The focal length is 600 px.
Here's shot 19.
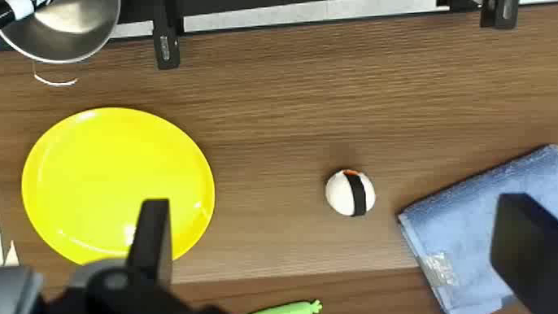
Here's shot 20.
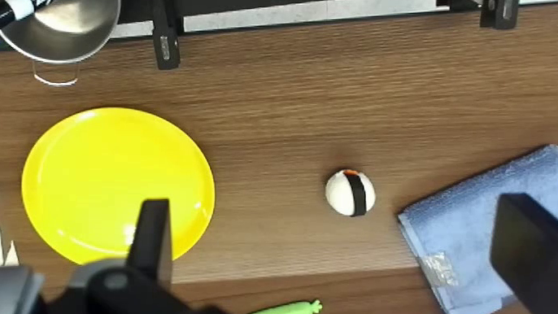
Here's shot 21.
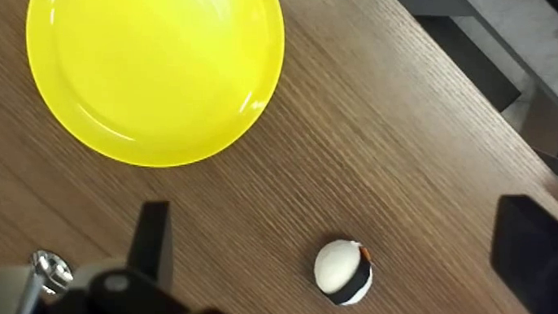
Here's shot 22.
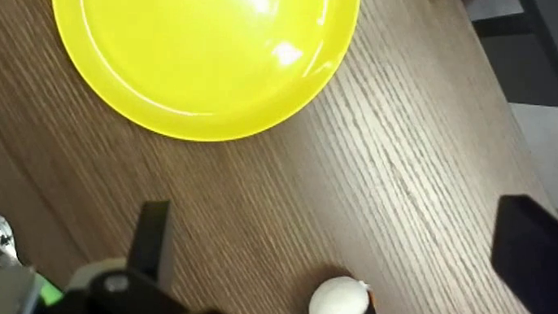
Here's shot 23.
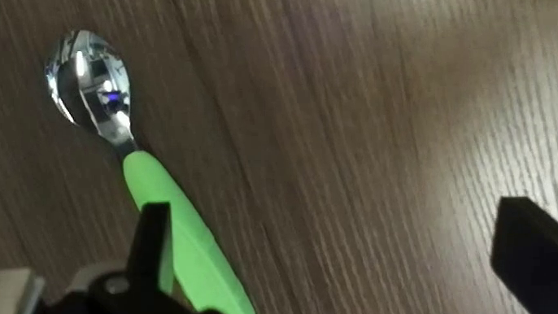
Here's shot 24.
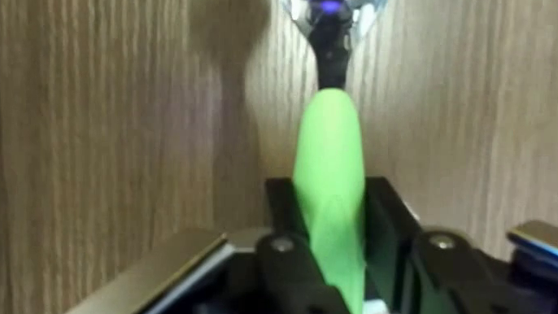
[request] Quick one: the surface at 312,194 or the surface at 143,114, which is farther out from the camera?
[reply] The surface at 143,114
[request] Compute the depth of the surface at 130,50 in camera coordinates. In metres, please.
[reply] 0.216m
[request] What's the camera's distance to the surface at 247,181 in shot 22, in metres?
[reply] 0.400m
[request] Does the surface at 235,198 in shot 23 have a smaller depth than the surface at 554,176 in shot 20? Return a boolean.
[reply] True
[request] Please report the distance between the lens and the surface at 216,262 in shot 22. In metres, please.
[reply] 0.404m
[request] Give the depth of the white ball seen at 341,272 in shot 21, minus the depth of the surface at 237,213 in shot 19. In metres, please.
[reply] -0.162m
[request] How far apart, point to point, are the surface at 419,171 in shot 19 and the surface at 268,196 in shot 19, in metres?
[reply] 0.156m
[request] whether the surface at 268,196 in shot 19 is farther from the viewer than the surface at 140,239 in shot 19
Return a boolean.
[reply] True
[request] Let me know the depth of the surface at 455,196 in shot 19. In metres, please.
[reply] 0.633m
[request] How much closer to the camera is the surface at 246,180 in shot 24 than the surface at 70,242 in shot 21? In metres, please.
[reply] 0.244m
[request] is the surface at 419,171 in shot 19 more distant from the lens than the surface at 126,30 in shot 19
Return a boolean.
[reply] True
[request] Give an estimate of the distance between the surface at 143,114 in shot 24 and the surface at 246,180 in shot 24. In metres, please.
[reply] 0.047m
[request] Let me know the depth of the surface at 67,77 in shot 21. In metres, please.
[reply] 0.440m
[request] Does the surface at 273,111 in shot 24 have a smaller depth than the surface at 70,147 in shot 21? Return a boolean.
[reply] True
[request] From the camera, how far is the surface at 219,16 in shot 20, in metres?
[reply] 0.538m
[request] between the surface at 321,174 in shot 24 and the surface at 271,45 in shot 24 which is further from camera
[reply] The surface at 271,45 in shot 24
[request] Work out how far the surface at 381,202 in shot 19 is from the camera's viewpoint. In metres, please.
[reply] 0.636m
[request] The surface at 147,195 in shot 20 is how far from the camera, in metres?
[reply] 0.594m
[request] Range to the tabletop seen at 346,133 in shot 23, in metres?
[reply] 0.239m
